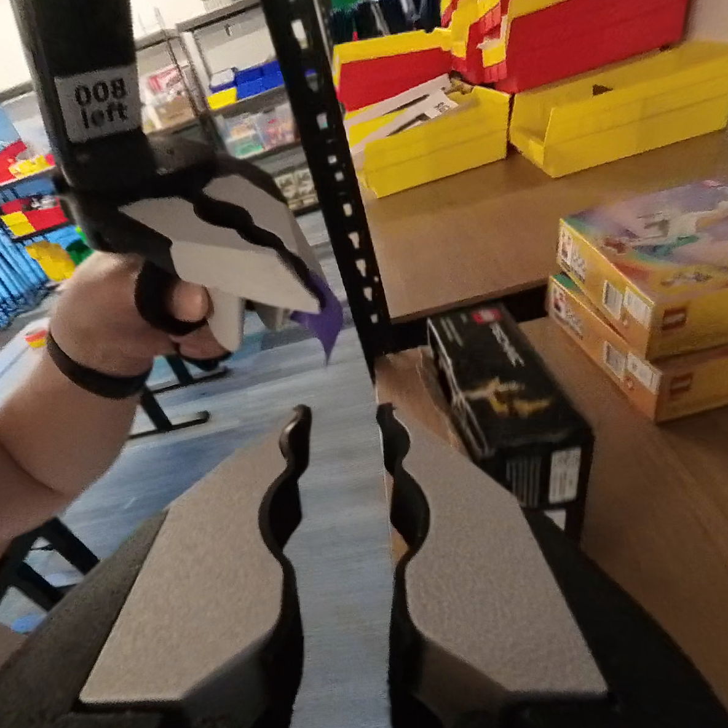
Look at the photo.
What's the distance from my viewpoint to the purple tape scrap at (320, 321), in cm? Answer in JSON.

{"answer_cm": 20}

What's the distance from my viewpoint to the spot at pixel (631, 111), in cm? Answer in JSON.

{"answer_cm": 85}

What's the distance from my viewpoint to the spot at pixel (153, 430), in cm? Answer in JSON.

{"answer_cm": 282}

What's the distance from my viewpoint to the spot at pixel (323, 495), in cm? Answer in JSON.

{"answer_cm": 206}

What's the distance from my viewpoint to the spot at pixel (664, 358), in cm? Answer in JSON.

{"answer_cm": 37}

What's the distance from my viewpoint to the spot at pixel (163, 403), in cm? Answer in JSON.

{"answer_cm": 311}

